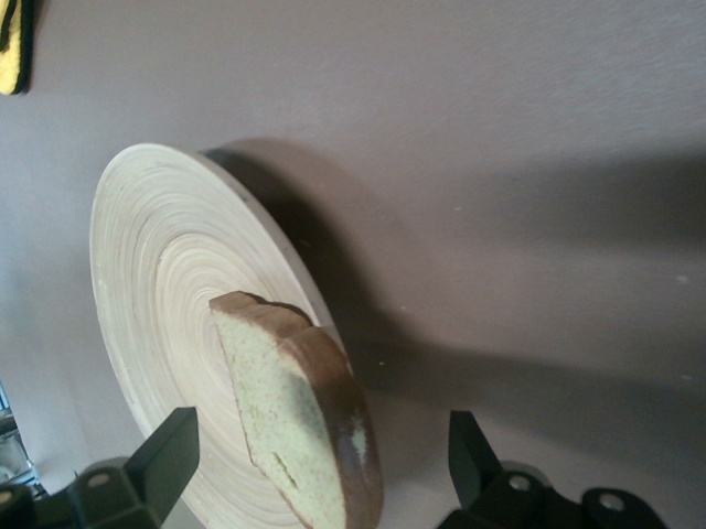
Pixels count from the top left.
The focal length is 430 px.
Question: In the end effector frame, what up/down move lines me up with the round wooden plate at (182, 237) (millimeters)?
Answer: up 64

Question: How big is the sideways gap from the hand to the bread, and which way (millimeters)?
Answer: left 10

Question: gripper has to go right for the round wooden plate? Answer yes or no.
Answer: No

